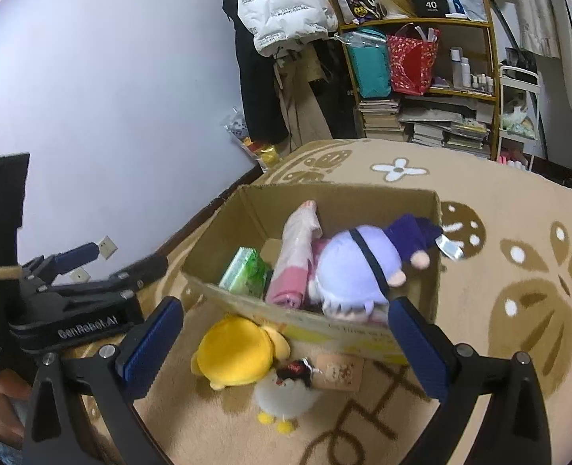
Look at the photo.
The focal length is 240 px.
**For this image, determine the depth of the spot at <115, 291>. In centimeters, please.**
11.2 cm.

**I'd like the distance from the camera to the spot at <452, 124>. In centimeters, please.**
84.2 cm.

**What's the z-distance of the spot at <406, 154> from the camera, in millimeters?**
471 mm.

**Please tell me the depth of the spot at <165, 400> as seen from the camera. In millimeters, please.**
235 mm.

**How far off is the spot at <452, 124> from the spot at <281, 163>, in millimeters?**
850 mm.

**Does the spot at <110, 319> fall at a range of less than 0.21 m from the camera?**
Yes.

